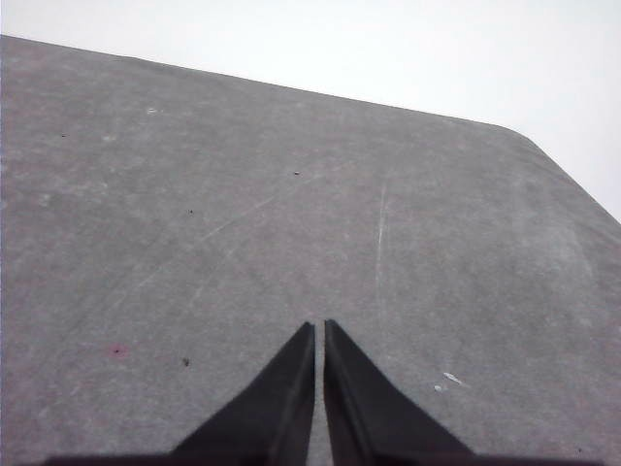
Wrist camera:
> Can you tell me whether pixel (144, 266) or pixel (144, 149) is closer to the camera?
Pixel (144, 266).
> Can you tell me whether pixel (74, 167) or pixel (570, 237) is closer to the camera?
Pixel (74, 167).
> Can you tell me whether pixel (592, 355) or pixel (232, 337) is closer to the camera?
Pixel (232, 337).
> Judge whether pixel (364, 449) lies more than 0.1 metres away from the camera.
No.
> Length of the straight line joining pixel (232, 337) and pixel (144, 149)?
0.250 metres.
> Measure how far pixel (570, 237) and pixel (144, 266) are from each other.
0.405 metres.
